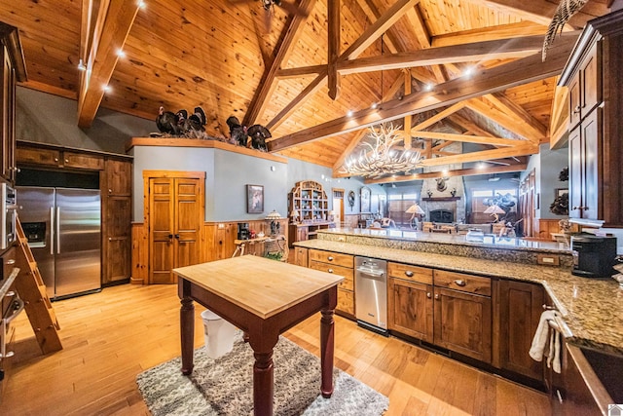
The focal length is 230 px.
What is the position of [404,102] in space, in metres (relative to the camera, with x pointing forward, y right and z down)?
(3.93, 1.60, -1.80)

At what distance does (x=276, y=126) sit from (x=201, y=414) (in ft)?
18.9

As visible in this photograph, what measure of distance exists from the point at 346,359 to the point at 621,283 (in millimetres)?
2080

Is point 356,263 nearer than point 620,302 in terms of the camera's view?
No

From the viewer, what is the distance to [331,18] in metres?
4.13

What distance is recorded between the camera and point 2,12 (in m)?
2.98

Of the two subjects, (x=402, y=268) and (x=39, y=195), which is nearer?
(x=402, y=268)

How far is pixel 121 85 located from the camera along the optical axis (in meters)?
4.19

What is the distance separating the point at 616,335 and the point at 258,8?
19.2 feet

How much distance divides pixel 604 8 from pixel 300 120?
5.57 metres

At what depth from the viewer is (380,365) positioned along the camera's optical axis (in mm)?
2148

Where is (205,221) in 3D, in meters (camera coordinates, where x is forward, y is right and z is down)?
(4.65, -2.14, 0.28)

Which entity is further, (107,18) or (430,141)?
(430,141)

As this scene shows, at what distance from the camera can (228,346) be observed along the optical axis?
6.86 feet

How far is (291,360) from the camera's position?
2.20m

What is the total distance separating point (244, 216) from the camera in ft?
17.6

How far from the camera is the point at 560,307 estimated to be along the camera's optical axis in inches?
50.2

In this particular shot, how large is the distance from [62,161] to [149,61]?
221 cm

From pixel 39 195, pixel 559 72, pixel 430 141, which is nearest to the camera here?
pixel 559 72

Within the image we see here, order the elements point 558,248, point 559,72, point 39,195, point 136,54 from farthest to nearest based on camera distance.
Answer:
point 136,54 > point 39,195 > point 559,72 > point 558,248

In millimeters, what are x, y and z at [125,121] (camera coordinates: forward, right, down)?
(4613, -3753, -1744)

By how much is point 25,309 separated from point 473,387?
419 cm

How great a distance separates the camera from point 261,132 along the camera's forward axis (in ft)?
19.0
